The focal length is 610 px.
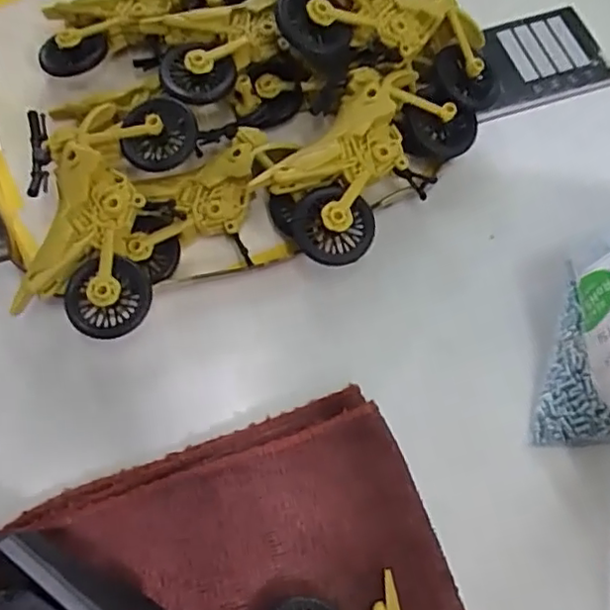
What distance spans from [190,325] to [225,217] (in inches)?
2.16

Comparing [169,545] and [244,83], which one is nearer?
[169,545]

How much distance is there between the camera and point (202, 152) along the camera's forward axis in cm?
31.1

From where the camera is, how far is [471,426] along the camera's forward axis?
278 mm

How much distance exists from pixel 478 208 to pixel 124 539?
23.0 centimetres

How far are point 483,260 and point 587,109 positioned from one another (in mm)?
123

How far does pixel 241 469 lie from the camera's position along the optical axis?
0.860 feet

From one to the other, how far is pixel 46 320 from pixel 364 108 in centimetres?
18.6

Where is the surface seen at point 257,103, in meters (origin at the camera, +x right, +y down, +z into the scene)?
(-0.025, -0.108, 0.327)

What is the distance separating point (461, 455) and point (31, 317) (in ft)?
0.702

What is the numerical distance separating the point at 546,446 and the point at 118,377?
0.650 feet

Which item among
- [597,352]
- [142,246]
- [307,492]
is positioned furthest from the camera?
[142,246]

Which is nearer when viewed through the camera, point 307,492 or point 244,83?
point 307,492

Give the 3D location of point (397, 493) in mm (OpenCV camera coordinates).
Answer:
(39, 80, 258)

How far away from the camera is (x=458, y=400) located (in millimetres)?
283

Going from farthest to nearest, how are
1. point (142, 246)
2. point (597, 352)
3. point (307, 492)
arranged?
point (142, 246) > point (307, 492) > point (597, 352)

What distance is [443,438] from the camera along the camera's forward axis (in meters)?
0.276

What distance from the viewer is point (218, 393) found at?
28.2 cm

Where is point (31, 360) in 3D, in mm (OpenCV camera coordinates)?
(-131, 27, 290)

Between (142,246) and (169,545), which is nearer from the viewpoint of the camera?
(169,545)

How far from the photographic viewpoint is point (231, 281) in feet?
0.990

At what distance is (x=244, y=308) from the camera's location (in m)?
0.296

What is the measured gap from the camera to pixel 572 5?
37.1 centimetres
